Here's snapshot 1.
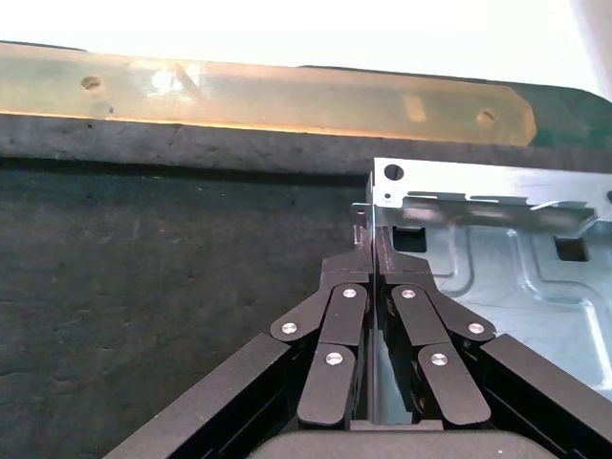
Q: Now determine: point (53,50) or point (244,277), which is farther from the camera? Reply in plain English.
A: That would be point (53,50).
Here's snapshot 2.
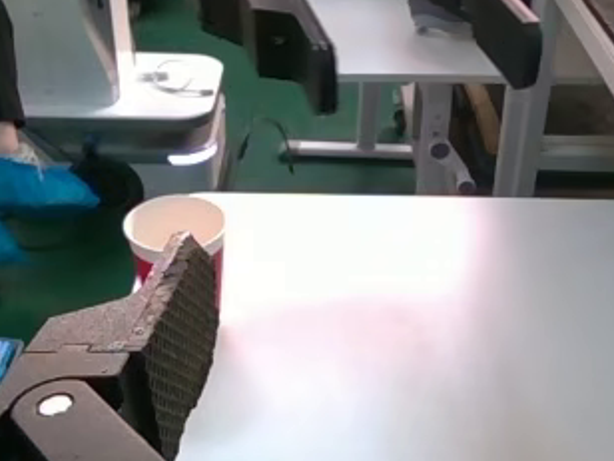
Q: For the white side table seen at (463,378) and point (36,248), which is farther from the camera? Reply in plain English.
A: The more distant is point (36,248).
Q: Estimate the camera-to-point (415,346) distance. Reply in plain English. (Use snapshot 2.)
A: It's about 79.7 centimetres away.
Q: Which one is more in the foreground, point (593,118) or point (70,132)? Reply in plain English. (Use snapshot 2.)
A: Point (593,118).
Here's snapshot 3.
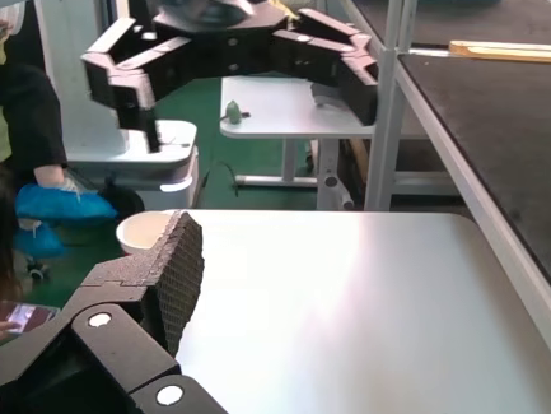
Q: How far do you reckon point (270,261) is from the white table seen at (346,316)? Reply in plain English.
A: Roughly 16.9 centimetres in a straight line.
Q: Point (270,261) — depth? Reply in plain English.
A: Point (270,261) sits about 89.0 centimetres away.
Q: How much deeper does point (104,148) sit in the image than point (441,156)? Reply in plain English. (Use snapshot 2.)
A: My estimate is 65.9 centimetres.
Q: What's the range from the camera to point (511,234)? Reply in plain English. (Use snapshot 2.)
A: Approximately 92.9 centimetres.
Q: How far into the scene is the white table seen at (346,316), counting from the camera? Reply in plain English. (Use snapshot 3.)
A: 77.7 centimetres.
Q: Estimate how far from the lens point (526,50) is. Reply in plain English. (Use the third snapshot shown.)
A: About 113.4 centimetres.
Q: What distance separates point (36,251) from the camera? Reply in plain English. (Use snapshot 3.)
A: Looks like 200.2 centimetres.
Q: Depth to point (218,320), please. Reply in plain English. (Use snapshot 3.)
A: I'd say 78.3 centimetres.
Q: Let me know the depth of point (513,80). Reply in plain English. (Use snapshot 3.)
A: It's 96.4 centimetres away.
